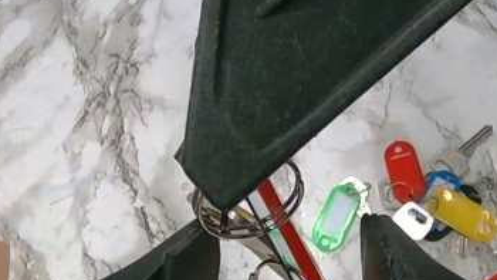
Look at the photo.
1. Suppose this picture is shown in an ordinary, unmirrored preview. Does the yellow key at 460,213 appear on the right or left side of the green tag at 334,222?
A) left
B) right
B
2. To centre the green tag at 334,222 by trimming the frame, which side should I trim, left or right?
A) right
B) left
B
